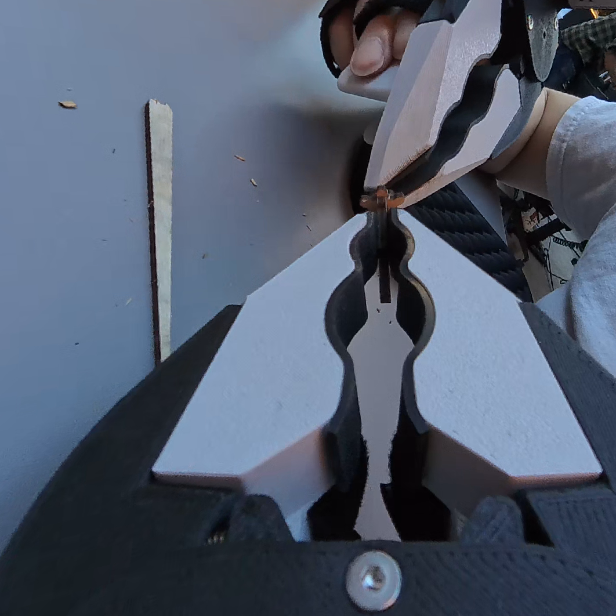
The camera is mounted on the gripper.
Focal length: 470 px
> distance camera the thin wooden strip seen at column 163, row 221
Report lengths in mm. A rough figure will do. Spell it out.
One hundred fifty-three millimetres.
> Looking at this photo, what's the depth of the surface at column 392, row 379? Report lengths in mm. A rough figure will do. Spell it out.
Two hundred five millimetres.
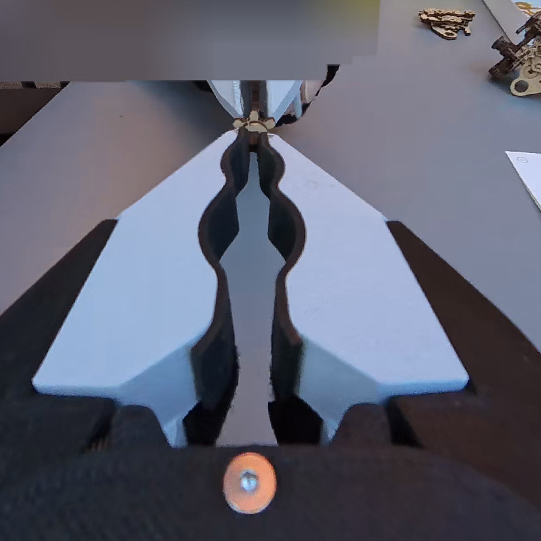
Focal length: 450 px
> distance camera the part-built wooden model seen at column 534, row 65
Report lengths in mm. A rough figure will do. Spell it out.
Three hundred forty-eight millimetres.
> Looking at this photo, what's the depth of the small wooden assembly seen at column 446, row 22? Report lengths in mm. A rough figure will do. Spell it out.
Four hundred forty-one millimetres.
